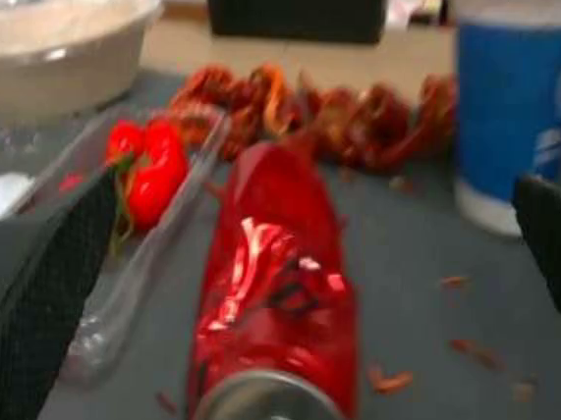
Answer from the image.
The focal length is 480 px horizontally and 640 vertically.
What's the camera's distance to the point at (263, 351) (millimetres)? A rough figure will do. 151
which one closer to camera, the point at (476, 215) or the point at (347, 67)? point at (476, 215)
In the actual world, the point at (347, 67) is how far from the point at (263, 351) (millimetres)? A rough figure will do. 374
